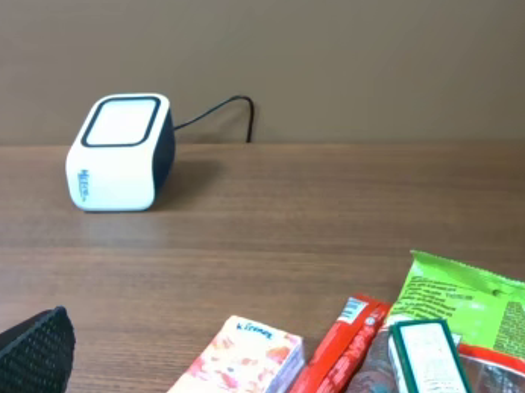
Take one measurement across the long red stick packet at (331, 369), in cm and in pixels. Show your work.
Physical size ≈ 2.5 cm
Opposite edges: (313, 357), (348, 381)
Size in pixels = √((348 - 313)² + (381 - 357)²) = 42 px
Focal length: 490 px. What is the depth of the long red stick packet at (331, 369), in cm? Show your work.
Depth = focal length · physical size / size in pixels = 490 · 2.5 / 42 = 29.2 cm
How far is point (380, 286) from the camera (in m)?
0.383
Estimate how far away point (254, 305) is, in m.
0.370
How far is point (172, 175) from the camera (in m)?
0.572
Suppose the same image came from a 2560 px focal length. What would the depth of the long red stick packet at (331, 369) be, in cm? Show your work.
Depth = focal length · physical size / size in pixels = 2560 · 2.5 / 42 = 152.4 cm
